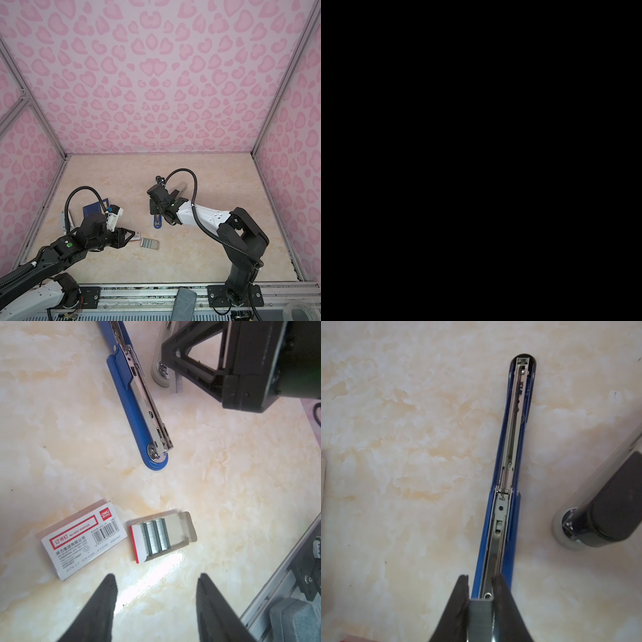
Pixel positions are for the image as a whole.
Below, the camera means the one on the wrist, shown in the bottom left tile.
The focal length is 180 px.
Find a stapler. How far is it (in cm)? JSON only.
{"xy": [141, 404], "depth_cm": 22.3}
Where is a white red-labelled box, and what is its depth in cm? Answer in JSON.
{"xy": [84, 540], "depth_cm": 17.1}
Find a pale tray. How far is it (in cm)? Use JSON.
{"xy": [183, 526], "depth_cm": 23.7}
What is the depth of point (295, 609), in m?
0.262
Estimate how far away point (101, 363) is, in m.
0.236
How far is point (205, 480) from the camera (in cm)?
27.9
